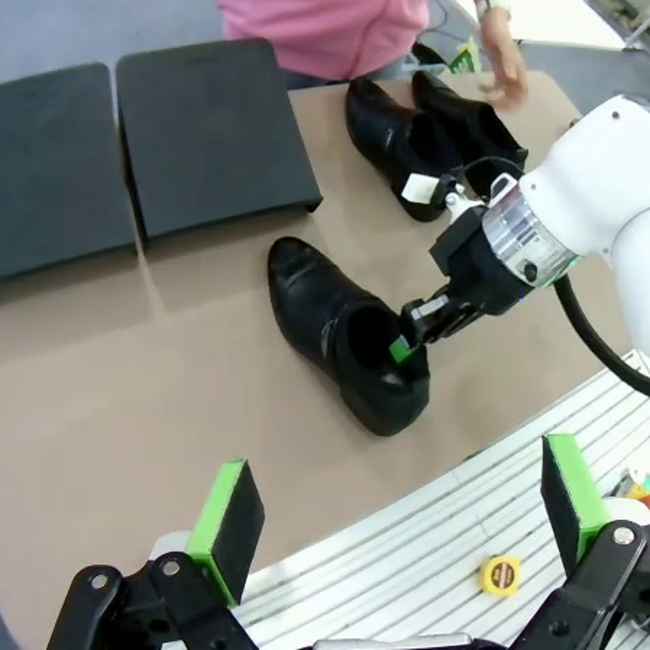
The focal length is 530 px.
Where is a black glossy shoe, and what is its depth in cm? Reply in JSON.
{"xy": [339, 332], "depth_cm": 52.1}
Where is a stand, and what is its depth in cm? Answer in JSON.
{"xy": [131, 145], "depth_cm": 53.4}
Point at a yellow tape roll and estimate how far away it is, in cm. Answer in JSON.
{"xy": [501, 576], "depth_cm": 67.4}
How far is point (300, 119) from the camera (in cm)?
74.8
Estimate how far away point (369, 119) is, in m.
0.732
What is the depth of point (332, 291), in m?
0.556
